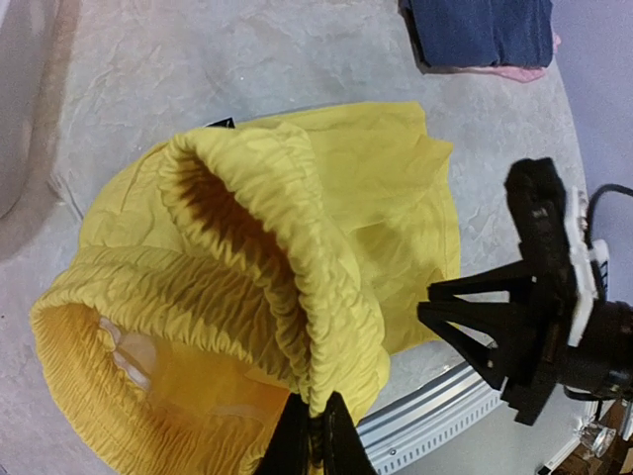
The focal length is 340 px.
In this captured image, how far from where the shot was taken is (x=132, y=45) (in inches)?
11.24

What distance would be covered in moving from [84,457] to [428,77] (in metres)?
0.662

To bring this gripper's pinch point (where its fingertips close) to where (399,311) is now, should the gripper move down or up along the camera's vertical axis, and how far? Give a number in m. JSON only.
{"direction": "down", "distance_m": 0.041}

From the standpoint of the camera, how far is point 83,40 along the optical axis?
26.7cm

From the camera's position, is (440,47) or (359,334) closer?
(359,334)

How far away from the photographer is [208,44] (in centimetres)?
31.0

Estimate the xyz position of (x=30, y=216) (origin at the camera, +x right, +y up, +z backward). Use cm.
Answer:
(-29.8, 1.7, -26.7)

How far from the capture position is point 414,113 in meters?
0.379

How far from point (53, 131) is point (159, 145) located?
0.415ft

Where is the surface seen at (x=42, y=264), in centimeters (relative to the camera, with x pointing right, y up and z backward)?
(-28.7, -3.4, -27.4)

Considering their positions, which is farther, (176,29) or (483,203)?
(483,203)

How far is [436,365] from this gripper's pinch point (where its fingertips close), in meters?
0.394

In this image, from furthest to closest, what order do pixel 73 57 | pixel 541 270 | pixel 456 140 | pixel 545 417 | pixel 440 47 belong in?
pixel 545 417 > pixel 456 140 > pixel 440 47 > pixel 73 57 > pixel 541 270

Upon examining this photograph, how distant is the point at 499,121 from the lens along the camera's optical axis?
1.409 ft

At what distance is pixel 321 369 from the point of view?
78 millimetres

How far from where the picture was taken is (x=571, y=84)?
1.563 feet

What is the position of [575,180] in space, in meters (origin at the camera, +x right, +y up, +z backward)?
(0.494, 0.098, -0.501)

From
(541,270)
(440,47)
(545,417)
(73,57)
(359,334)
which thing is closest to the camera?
(359,334)

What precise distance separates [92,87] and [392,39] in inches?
13.99

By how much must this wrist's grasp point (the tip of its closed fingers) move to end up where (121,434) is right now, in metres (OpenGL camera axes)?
(-0.104, -0.056, -0.046)

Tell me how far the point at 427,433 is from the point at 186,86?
561 mm

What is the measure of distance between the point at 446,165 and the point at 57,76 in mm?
466

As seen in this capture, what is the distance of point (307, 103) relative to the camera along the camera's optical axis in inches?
13.62

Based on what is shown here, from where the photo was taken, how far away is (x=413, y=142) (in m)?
0.378

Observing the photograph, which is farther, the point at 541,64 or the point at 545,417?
the point at 545,417

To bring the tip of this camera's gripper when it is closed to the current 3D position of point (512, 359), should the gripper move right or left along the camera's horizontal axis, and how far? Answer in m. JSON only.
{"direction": "right", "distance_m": 0.109}

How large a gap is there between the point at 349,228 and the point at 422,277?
116 millimetres
